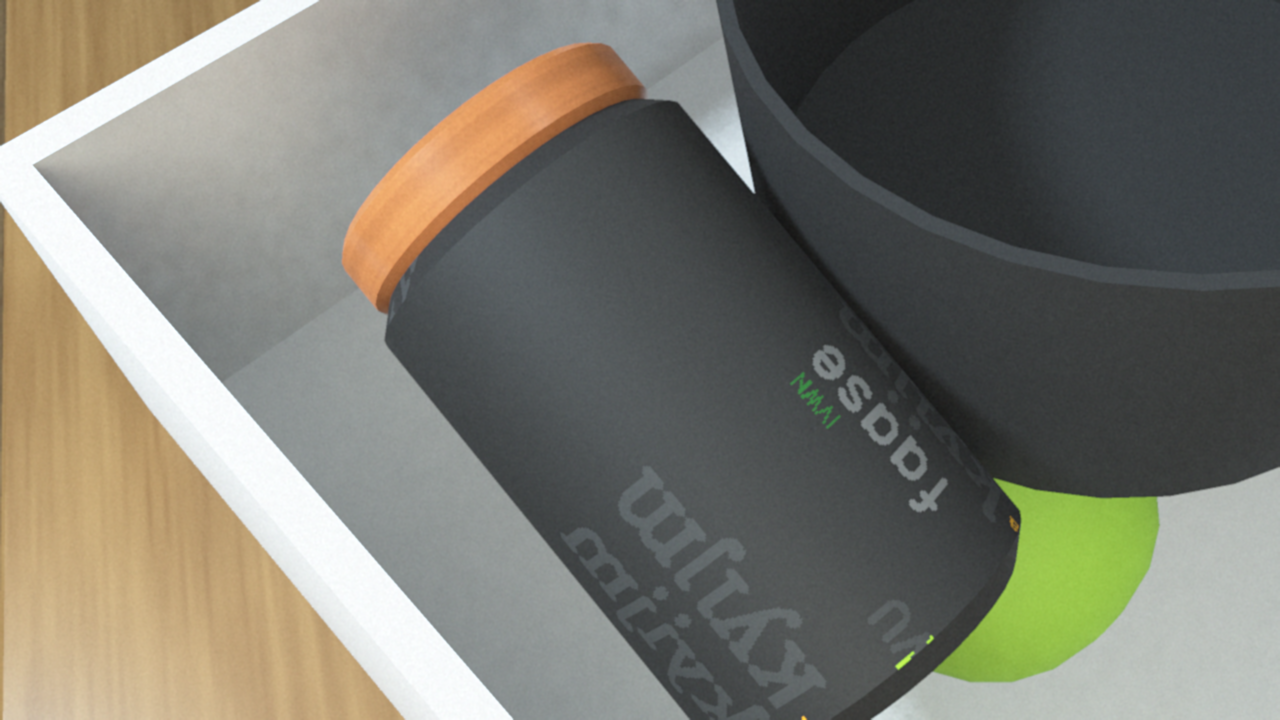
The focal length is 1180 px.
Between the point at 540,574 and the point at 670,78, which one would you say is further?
the point at 670,78

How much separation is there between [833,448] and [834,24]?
15.6 centimetres

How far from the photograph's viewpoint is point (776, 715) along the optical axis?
0.700 feet

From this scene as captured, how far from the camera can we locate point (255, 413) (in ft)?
1.209

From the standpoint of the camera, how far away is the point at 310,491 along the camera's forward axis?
9.04 inches

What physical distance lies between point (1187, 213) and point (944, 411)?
9.2 centimetres

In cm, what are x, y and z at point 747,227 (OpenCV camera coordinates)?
(2.1, -2.5, 22.5)

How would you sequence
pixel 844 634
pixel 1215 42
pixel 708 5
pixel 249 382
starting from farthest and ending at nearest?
pixel 708 5 → pixel 249 382 → pixel 1215 42 → pixel 844 634

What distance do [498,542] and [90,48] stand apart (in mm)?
259

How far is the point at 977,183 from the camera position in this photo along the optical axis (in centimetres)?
30.6

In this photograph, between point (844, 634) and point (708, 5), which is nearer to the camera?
point (844, 634)

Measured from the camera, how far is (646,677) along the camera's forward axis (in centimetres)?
33.0

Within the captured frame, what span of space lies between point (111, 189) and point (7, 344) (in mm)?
125

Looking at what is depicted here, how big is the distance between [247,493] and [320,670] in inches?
4.39

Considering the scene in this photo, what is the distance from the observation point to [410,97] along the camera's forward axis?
1.137ft

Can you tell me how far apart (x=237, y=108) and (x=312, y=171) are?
0.039 metres

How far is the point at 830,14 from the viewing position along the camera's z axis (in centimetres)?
31.8

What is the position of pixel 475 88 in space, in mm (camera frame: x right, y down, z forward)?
(-51, -84, 366)

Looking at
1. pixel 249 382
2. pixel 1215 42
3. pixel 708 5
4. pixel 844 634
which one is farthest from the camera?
pixel 708 5

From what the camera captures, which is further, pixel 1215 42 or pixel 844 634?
pixel 1215 42

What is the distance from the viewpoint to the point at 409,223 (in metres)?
0.220

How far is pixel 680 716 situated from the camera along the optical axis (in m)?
0.325

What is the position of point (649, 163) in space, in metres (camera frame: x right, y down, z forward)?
(0.002, -0.036, 0.219)
